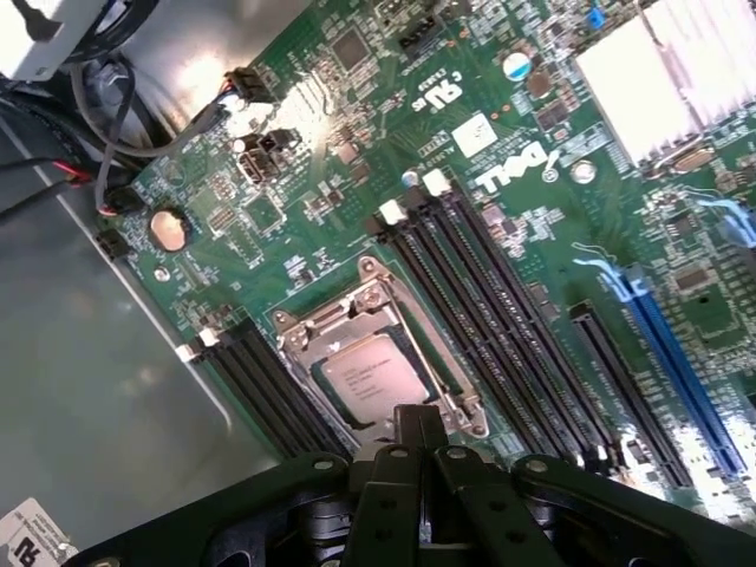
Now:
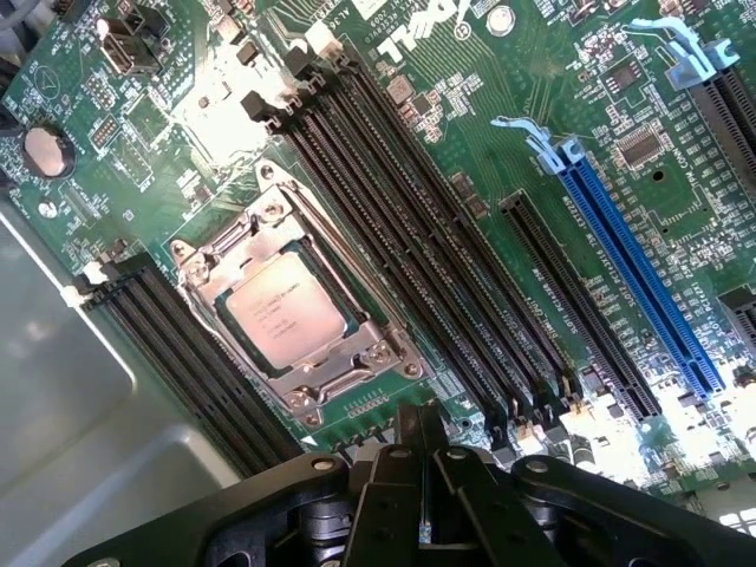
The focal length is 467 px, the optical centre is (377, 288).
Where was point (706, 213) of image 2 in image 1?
[742, 332]
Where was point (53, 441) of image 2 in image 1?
[176, 479]
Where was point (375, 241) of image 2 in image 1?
[458, 329]
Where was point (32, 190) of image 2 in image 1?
[148, 257]
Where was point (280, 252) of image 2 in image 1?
[375, 333]
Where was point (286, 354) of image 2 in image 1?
[371, 413]
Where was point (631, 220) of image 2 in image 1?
[678, 331]
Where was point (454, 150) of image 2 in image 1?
[534, 265]
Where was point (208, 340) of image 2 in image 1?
[300, 394]
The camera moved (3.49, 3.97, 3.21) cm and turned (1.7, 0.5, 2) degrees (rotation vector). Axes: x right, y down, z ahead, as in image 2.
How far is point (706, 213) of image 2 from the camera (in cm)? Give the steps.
In image 1: (742, 332)
Lens distortion: small
With the camera's turn undone = (742, 332) rotated by (-1.7, -0.5, -2) degrees = (738, 333)
Parallax in y = 333 − 213 = 120 px
Pixels from centre = 333 − 288 = 45 px
Depth = (focal length × move down − pixels from centre × move ahead) / parallax = (467 × 3.97 − 45 × 3.21) / 120 = (1853.99 − 144.45) / 120 = 1709.54 / 120 = 14.2 cm
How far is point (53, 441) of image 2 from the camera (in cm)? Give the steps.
In image 1: (176, 479)
Lens distortion: small
With the camera's turn undone = (176, 479) rotated by (-1.7, -0.5, -2) degrees = (176, 503)
Parallax in x = 176 − 53 = 123 px
Pixels from centre = 176 − 377 = -201 px
Depth = (focal length × move right − pixels from centre × move ahead) / parallax = (467 × 3.49 − (-201) × 3.21) / 123 = (1629.83 − (-645.21)) / 123 = 2275.04 / 123 = 18.5 cm
